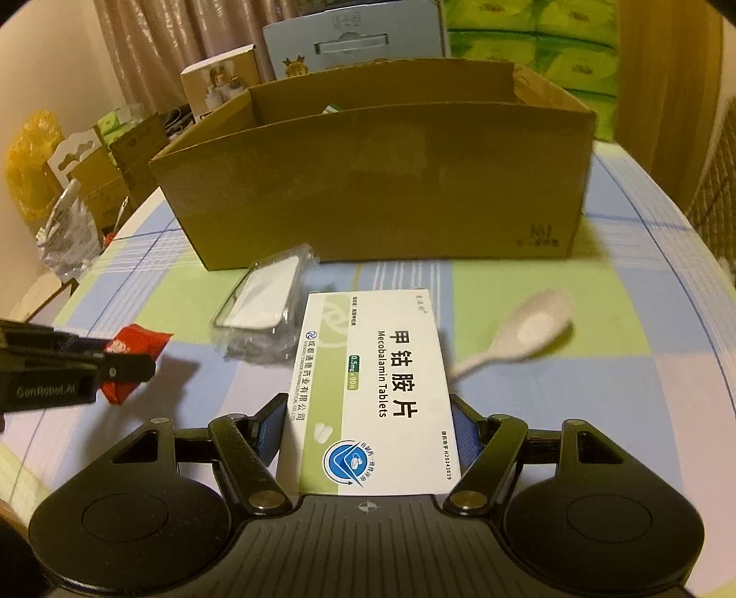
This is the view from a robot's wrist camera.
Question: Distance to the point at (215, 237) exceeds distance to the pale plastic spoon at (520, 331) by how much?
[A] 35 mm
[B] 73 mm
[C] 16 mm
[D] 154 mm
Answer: [B]

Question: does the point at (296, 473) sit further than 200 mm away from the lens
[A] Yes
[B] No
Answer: [B]

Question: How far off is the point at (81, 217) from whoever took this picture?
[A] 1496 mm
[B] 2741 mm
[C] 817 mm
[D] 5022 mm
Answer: [C]

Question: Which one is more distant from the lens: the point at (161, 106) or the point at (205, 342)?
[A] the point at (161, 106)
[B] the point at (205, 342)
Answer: [A]

